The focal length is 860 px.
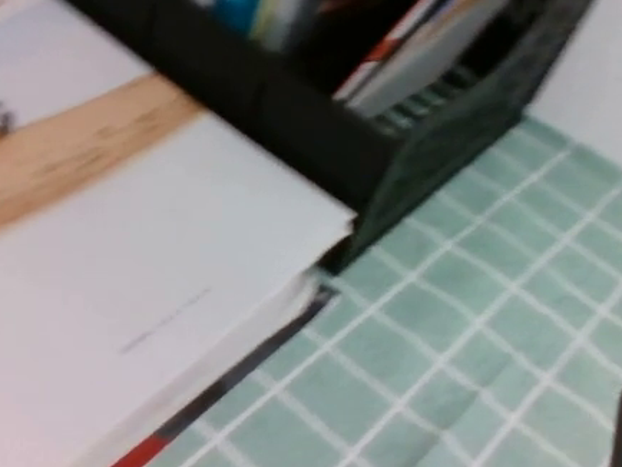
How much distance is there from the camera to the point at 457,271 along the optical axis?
511mm

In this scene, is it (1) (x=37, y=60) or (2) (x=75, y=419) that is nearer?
(2) (x=75, y=419)

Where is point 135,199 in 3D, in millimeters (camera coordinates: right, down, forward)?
(-83, -16, 410)

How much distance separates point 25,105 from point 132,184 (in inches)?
2.90

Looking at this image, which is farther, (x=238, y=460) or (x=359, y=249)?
(x=359, y=249)

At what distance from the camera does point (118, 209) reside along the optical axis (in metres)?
0.40

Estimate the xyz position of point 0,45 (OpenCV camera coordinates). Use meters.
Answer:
(-0.166, -0.101, 0.467)

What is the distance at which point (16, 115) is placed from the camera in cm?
43.1

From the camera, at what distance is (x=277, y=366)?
16.59 inches

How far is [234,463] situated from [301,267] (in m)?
0.09

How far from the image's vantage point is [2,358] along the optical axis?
33.2 centimetres

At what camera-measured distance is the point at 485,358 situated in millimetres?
466

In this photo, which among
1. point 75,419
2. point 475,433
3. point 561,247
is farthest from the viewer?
point 561,247

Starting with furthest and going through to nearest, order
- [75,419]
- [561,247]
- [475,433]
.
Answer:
1. [561,247]
2. [475,433]
3. [75,419]

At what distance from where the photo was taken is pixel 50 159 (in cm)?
41.6

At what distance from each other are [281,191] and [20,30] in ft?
0.57

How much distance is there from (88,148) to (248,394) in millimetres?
144

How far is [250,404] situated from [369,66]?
18.3 centimetres

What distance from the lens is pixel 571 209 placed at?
0.59 meters

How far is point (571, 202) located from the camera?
59.9 cm

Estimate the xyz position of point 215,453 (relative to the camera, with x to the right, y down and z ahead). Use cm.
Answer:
(-4.1, 9.5, 37.8)

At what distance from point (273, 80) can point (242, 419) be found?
0.17 metres
